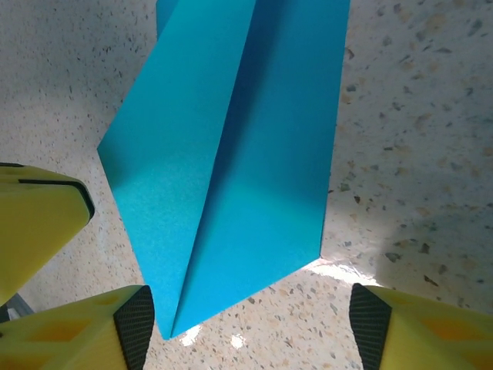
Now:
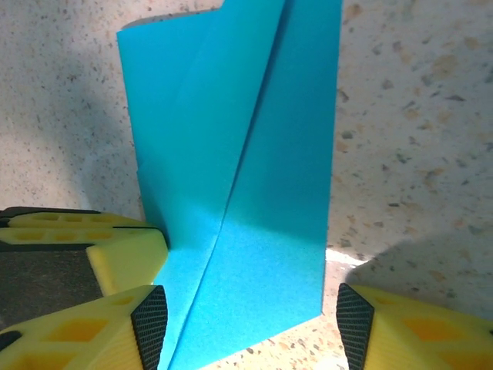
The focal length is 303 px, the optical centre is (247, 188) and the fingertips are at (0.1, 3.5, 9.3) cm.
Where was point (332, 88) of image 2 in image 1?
[340, 48]
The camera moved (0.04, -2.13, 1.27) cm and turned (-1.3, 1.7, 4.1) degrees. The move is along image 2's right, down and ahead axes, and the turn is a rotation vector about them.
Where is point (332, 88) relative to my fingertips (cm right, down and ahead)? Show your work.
In image 1: (340, 48)
Lens distortion: small
Without the rotation = (340, 48) rotated by (1.3, -1.7, -4.1) degrees = (321, 35)
Disparity in y = 35 - 88 = -53 px
Pixels from centre = 35 - 188 = -153 px
Depth = (focal length * move down - pixels from centre * move ahead) / disparity = (303 * (-2.13) - (-153) * 1.27) / (-53) = (-645.39 - (-194.31)) / (-53) = -451.08 / (-53) = 8.5 cm
Right of the camera = (x - centre x) * depth / focal length = (332 - 247) * 8.5 / 303 = 2.4 cm
Down from the camera = (y - centre y) * depth / focal length = (88 - 188) * 8.5 / 303 = -2.8 cm
Offset = (right, down, depth) - fingertips = (2.4, -2.8, 8.5) - (0.1, 3.5, 9.3) = (2.3, -6.3, -0.8) cm
Would closing now pinch that exact spot? no
